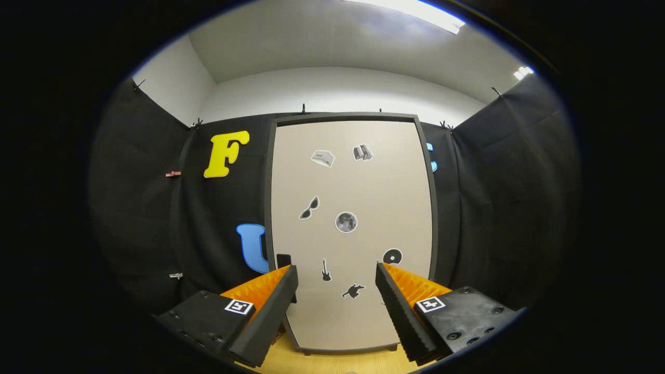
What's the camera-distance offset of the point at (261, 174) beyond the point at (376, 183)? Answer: 0.500 meters
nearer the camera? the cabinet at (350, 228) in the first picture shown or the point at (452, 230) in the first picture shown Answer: the cabinet at (350, 228) in the first picture shown
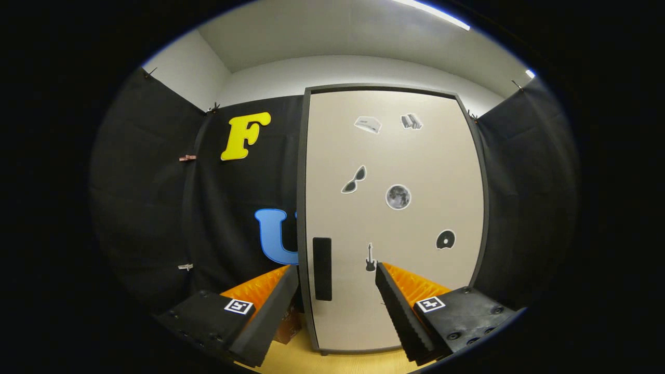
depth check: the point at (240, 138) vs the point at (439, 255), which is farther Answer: the point at (240, 138)
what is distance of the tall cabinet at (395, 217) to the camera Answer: 0.274 meters
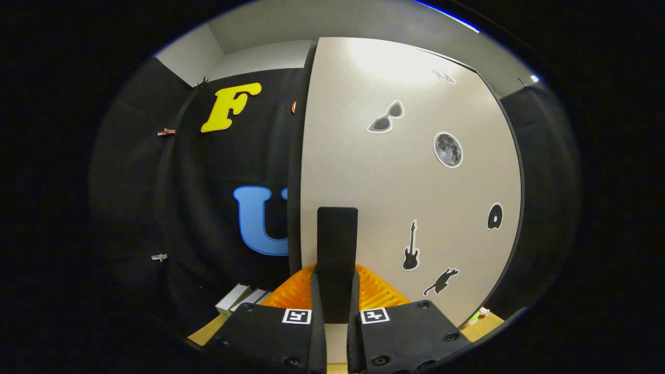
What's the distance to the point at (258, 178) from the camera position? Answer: 0.596 meters
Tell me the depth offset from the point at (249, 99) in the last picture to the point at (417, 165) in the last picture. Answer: -0.466 meters
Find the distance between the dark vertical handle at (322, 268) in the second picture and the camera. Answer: 0.276 meters
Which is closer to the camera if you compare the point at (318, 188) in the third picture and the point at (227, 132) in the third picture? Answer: the point at (318, 188) in the third picture
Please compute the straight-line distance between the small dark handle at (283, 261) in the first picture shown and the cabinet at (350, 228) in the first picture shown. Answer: 0.168 meters
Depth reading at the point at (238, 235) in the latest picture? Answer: 0.561 meters
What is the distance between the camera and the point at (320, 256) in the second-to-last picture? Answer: 0.280 meters
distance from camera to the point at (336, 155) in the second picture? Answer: 0.303 meters
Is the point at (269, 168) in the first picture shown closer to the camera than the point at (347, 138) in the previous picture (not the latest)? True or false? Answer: false
